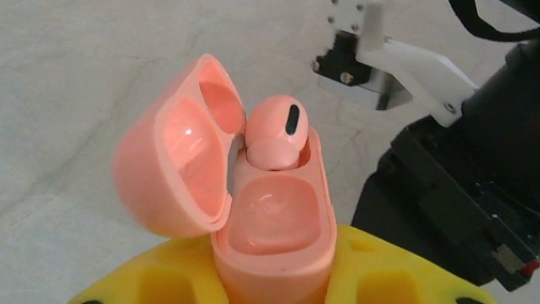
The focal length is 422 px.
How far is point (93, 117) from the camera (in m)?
0.315
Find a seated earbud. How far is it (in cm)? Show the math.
Position in the image: (278, 131)
Opposite edges: (245, 132), (307, 132)
Size in pixels = 307 − 245 = 62 px
True size ≈ 1.5 cm
Distance from the camera = focal length × true size / size in pixels = 422 × 1.5 / 62 = 10.2 cm
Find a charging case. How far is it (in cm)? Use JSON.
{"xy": [272, 247], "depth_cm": 6.9}
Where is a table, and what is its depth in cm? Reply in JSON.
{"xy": [67, 51], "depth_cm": 36.1}
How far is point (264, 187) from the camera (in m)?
0.082
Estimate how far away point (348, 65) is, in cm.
20.0
